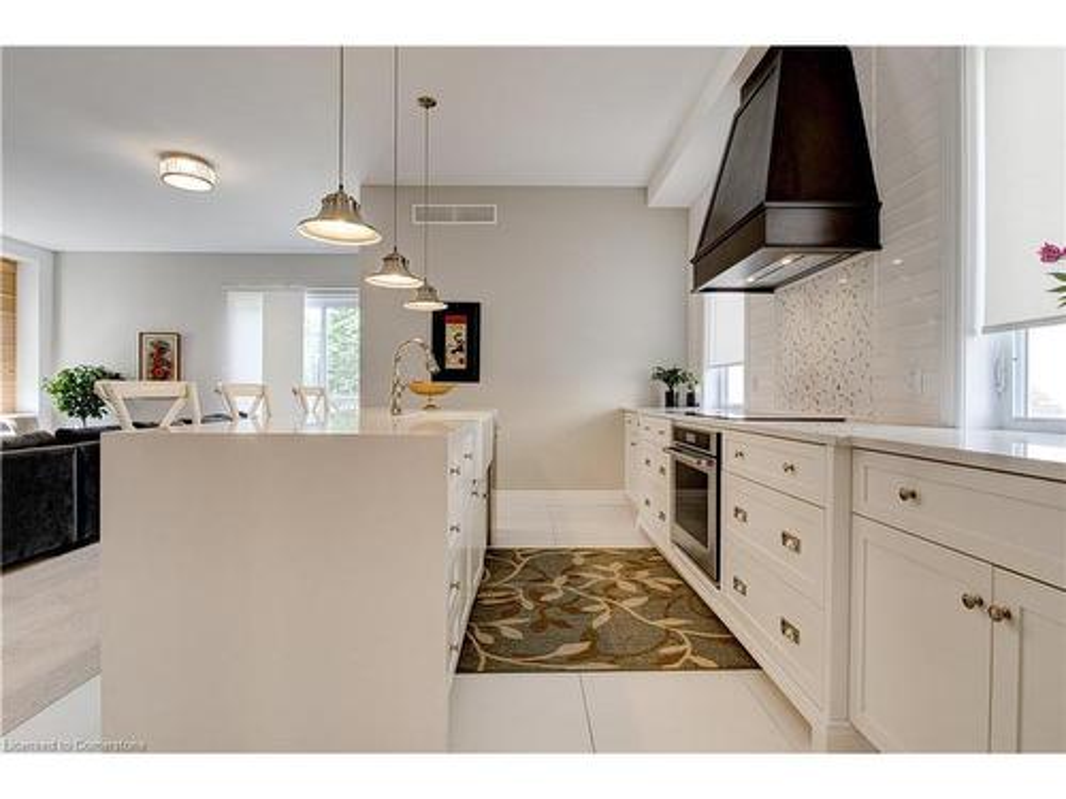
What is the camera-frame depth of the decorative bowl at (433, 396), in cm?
294.1
